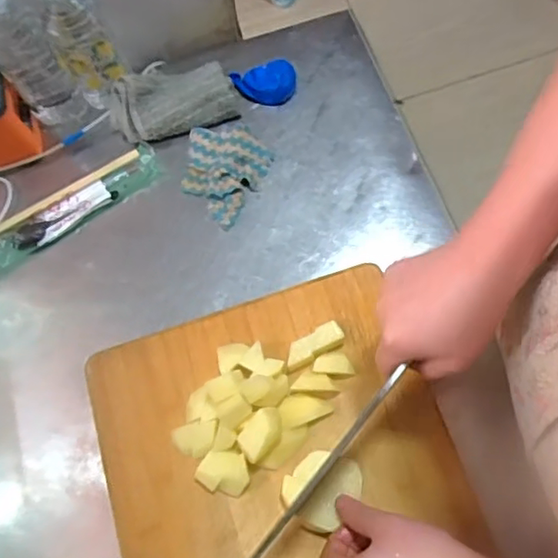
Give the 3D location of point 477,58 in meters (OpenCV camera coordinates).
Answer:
(0.548, -0.607, 1.599)

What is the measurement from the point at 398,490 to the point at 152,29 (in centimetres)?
55.7

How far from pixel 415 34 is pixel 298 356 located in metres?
1.415

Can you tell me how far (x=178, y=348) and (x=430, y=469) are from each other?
253 millimetres

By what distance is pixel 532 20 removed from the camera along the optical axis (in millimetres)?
1600

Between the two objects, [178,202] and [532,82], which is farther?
[532,82]

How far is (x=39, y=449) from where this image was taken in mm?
564

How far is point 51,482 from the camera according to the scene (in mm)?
553

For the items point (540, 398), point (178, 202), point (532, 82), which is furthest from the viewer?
point (532, 82)

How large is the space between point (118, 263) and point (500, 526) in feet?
1.434

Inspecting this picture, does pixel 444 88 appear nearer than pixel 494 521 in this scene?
No

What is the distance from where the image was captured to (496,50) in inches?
62.70

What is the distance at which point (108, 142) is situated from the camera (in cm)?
68.3

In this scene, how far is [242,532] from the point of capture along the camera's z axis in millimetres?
508

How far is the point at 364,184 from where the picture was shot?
0.623 m

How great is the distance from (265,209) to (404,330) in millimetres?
274

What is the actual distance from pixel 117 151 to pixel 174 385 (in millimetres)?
291

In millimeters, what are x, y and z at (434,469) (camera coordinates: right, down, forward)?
(137, 167, 507)

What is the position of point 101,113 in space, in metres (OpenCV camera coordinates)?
(-0.198, -0.187, 0.697)

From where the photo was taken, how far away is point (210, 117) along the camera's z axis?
66.3cm

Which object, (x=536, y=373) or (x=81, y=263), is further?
(x=81, y=263)

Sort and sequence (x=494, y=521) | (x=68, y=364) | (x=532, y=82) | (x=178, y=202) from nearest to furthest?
(x=494, y=521) < (x=68, y=364) < (x=178, y=202) < (x=532, y=82)

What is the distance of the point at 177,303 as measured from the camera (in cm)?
59.8
